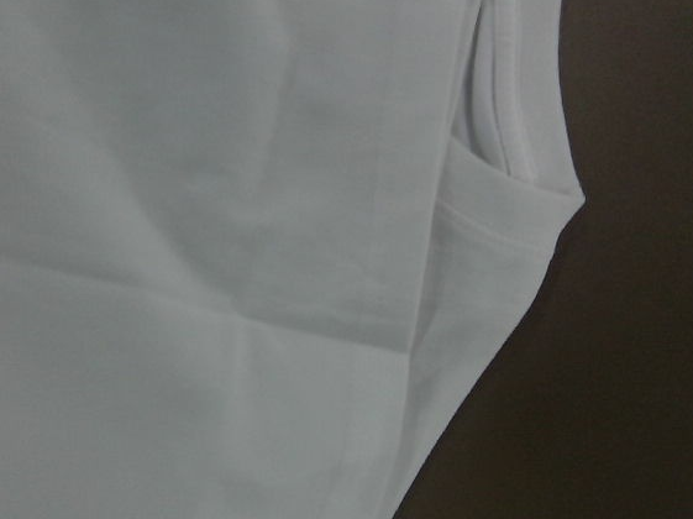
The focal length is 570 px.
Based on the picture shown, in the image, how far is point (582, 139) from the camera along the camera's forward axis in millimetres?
228

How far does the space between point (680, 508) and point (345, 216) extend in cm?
18.8

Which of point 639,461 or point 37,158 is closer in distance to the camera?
point 37,158

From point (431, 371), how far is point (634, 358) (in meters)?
0.087

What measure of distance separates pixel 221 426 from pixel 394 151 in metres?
0.122

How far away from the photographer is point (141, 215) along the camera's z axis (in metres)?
0.206

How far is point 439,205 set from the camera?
22.0cm

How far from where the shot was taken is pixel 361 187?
216 mm

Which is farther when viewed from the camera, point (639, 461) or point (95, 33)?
point (639, 461)

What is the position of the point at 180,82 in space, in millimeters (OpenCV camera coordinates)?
(-59, -64, 206)

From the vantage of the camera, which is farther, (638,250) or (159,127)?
(638,250)

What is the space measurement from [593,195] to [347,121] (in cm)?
10.4

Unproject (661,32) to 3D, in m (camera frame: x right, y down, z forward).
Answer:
(0.129, -0.093, 0.231)

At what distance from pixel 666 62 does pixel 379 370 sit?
0.172 meters

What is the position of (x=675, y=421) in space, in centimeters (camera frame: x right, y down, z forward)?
(13.8, 6.8, 23.7)

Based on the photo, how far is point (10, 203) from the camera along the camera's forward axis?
0.200 meters

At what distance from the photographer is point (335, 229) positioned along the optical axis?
215 millimetres

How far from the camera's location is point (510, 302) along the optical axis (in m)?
0.225

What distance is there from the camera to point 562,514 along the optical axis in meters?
0.232

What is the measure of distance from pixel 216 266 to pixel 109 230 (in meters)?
0.039

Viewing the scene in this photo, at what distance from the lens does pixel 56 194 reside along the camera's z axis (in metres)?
0.202
